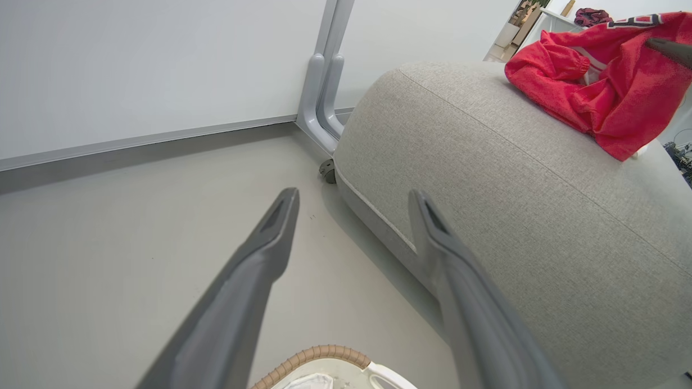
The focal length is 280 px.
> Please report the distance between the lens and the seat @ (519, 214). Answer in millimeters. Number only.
343
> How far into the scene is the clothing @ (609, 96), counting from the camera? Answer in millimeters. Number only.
369
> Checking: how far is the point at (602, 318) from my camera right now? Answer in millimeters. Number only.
298
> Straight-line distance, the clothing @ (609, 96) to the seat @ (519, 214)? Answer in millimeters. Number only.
223
